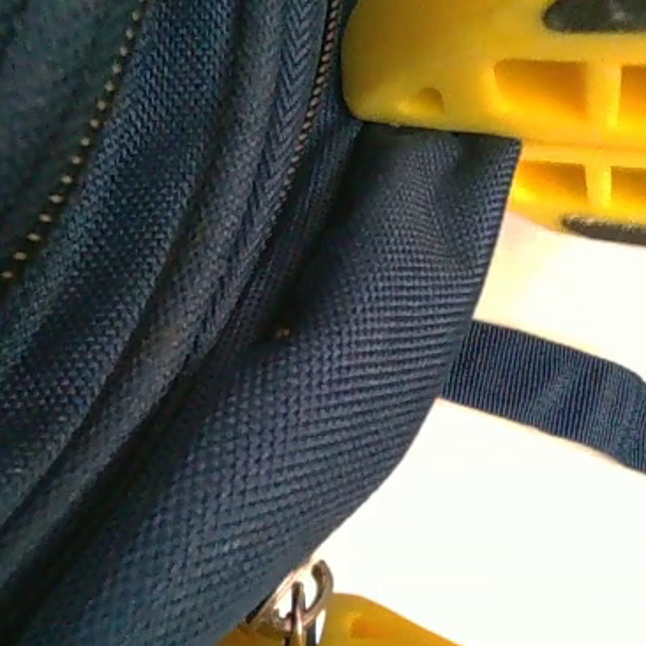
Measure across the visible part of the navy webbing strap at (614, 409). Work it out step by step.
Real size ≈ 2.4 cm
Opposite edges: (599, 450), (630, 369)
Apparent size = √((630 - 599)² + (450 - 369)²) = 87 px
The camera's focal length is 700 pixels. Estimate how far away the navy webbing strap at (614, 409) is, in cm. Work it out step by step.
Depth = focal length · real size / apparent size = 700 · 2.4 / 87 = 19.3 cm
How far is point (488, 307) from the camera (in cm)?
18.0
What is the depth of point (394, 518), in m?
0.17
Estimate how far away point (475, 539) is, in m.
0.17
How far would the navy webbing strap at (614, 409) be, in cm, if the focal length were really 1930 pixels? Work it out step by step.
Depth = focal length · real size / apparent size = 1930 · 2.4 / 87 = 53.2 cm
